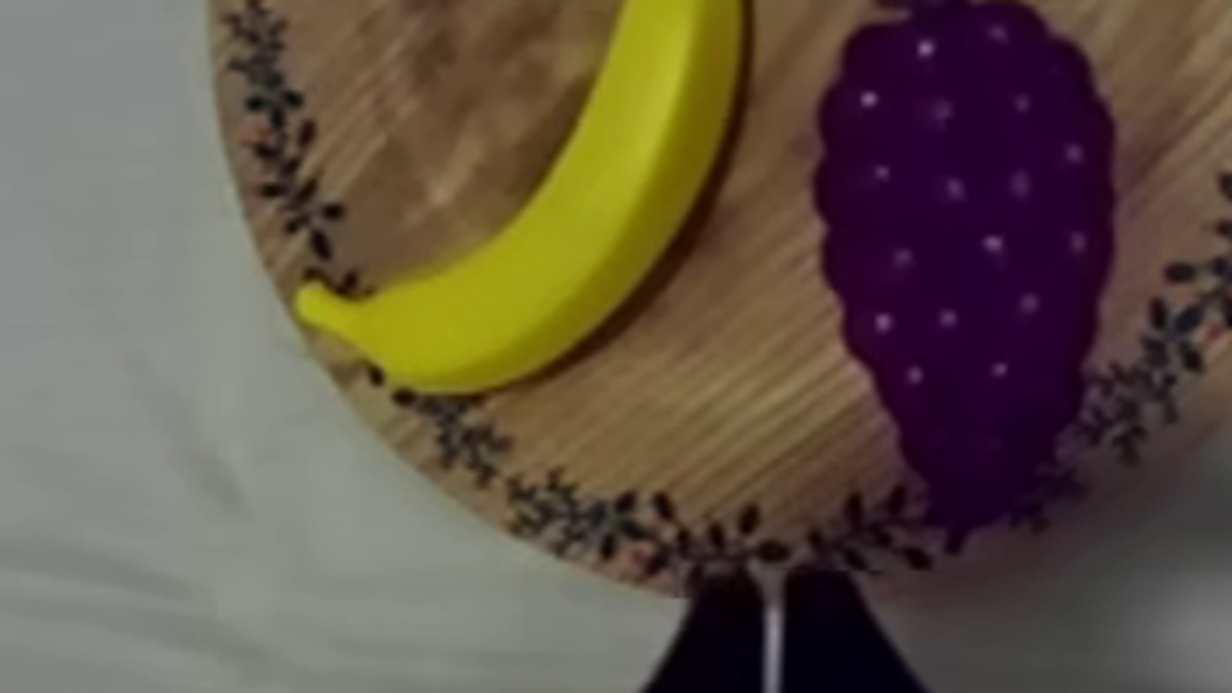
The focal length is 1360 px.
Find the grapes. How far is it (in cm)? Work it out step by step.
Position in the image: (967, 236)
Edges: (824, 222), (1114, 222)
Span in pixels = 1114 - 824 = 290 px
True span ≈ 6.4 cm
Depth = focal length * true span / span in pixels = 1360 * 6.4 / 290 = 30.0 cm
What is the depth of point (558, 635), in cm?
39.0
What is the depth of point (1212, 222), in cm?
30.8
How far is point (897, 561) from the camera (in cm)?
34.2
